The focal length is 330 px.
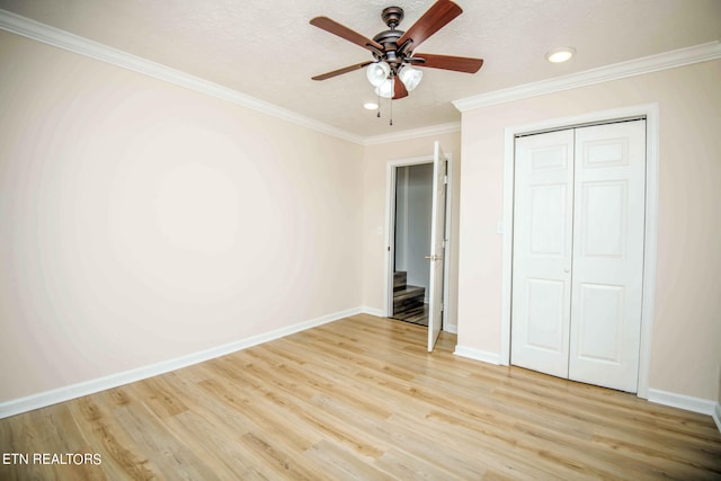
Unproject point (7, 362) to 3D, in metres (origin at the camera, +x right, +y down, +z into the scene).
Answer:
(-2.30, 0.79, 2.12)

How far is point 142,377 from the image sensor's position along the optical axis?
8.86 ft

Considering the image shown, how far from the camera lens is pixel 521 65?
256cm

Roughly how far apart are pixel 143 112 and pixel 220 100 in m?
0.71

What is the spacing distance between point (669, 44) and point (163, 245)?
4089 millimetres

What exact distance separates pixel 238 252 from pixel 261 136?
4.18 ft

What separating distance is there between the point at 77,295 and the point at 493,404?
10.4 ft

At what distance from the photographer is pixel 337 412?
2273 mm

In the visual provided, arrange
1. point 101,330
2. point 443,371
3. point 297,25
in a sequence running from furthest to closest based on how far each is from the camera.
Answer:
point 443,371, point 101,330, point 297,25

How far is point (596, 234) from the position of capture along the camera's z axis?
8.82 feet

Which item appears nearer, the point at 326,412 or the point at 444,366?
the point at 326,412

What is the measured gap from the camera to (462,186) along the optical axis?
3.32 metres

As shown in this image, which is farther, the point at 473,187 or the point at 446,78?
the point at 473,187

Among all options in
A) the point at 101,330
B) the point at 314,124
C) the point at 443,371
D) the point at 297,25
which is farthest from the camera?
the point at 314,124

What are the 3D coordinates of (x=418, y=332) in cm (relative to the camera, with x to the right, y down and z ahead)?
(72, 115, 405)

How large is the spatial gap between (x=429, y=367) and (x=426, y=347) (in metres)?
0.53

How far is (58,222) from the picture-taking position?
230 cm

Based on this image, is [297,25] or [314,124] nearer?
[297,25]

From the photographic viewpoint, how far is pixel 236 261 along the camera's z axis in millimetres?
3352

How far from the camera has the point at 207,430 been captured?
205 centimetres

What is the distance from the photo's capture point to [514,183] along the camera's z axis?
3064 mm

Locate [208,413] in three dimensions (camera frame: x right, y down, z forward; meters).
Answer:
(-1.04, 1.19, 2.23)

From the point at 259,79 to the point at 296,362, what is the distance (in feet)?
8.59
